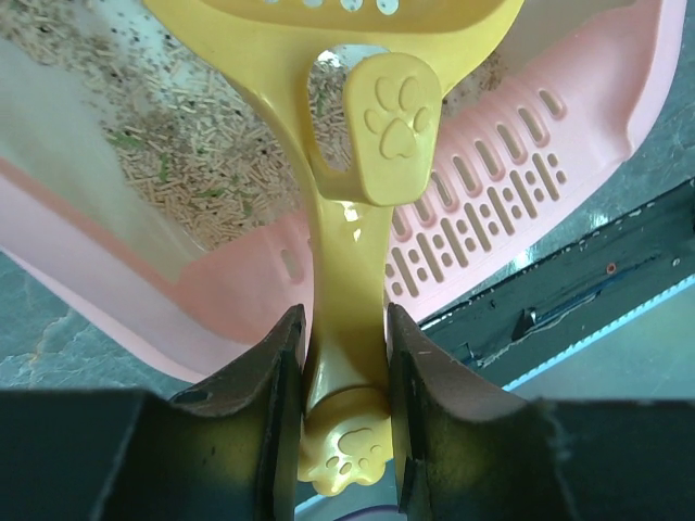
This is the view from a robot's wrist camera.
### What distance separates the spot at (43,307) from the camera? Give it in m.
0.235 meters

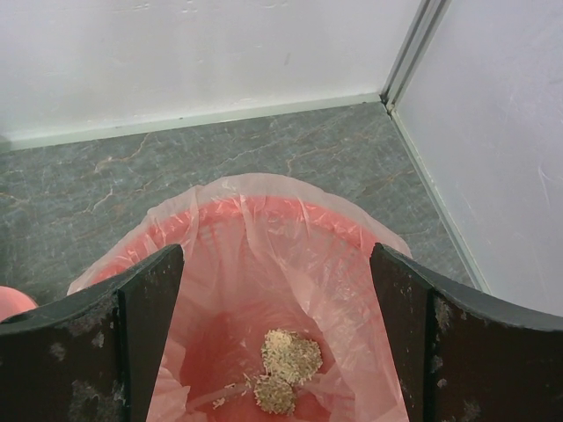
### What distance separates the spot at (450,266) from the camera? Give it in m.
0.491 meters

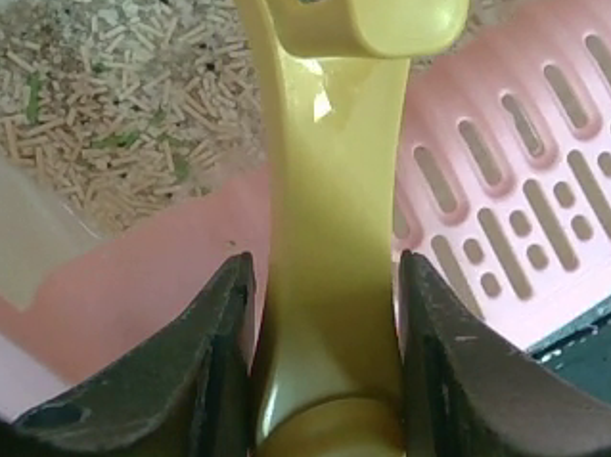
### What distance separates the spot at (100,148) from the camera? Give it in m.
0.235 meters

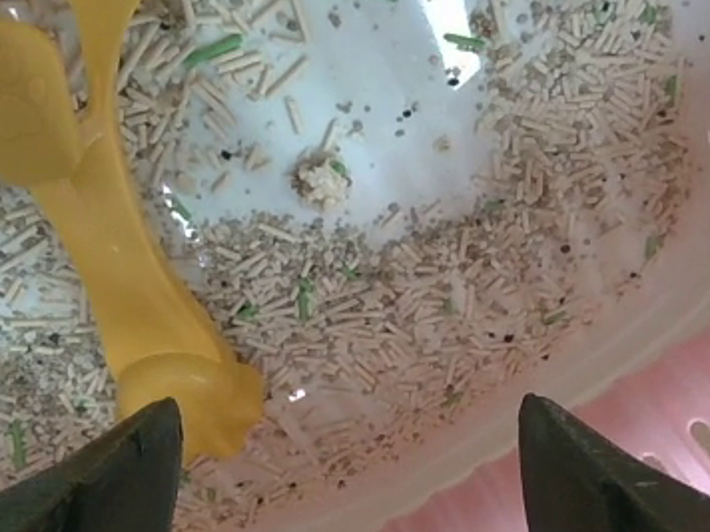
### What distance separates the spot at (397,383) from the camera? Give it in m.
0.242 meters

